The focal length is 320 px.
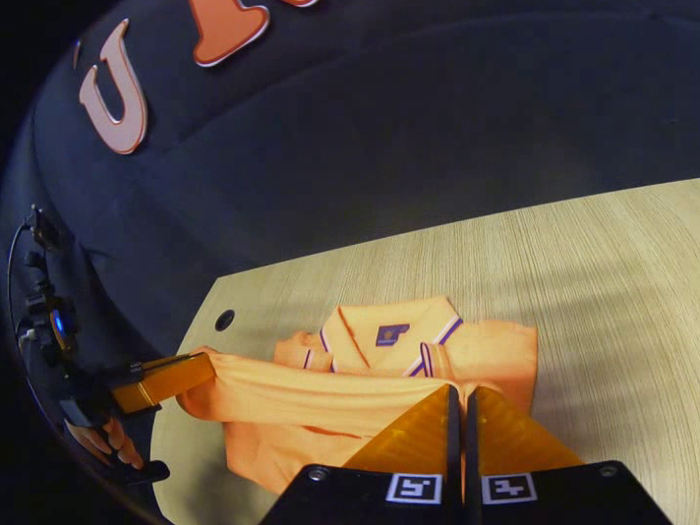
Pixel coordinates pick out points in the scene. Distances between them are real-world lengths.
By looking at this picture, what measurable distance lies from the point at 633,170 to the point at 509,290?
26.4 cm

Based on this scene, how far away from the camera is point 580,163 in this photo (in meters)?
0.29

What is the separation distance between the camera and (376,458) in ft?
0.28

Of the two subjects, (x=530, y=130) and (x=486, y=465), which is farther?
(x=530, y=130)

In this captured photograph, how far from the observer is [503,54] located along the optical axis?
21.4 centimetres

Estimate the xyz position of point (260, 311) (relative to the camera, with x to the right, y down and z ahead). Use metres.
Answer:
(-0.154, 0.089, 0.506)

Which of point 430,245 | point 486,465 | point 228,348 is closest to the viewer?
point 486,465

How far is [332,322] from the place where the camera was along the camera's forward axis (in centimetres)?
37.4

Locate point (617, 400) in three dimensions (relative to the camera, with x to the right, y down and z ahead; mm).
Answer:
(193, 128, 154)

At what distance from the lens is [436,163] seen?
35.3cm

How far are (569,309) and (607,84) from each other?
28.1 cm

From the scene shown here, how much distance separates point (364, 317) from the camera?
36.4cm

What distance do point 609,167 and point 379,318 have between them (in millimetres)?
364

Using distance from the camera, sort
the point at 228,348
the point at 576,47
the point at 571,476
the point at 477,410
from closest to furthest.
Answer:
1. the point at 571,476
2. the point at 477,410
3. the point at 576,47
4. the point at 228,348

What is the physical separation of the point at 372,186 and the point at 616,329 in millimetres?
345

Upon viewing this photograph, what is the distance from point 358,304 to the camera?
0.40 metres

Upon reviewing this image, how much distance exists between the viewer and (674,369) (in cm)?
13.5

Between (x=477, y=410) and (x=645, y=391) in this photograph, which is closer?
(x=477, y=410)

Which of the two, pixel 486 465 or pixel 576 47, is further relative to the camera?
pixel 576 47

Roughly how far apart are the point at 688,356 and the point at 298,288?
0.51 metres

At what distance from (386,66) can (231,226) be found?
39.9cm

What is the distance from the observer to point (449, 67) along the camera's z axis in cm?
24.4

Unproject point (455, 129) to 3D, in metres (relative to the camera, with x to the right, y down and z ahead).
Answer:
(0.107, -0.169, 0.305)
